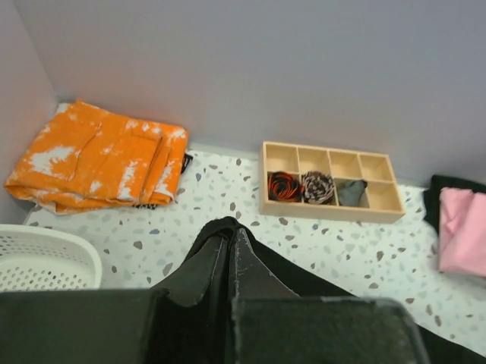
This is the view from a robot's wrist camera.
Prompt: Going by the picture, should the orange patterned cloth at (95, 158) be shifted left or right to make it less off-centre?
Response: right

Prompt: Which direction, right or left, would you tug the wooden divided tray at (380, 206) to get it nearer the middle of the image?
Response: left

